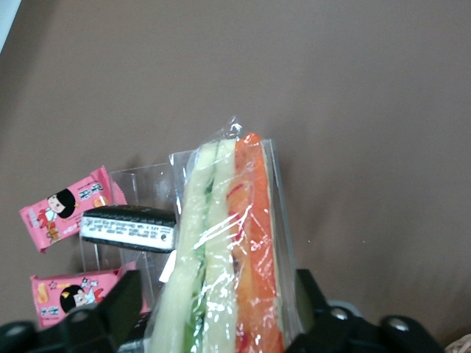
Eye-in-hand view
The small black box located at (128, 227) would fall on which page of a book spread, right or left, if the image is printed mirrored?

right

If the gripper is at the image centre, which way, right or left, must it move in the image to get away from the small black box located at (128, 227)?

right

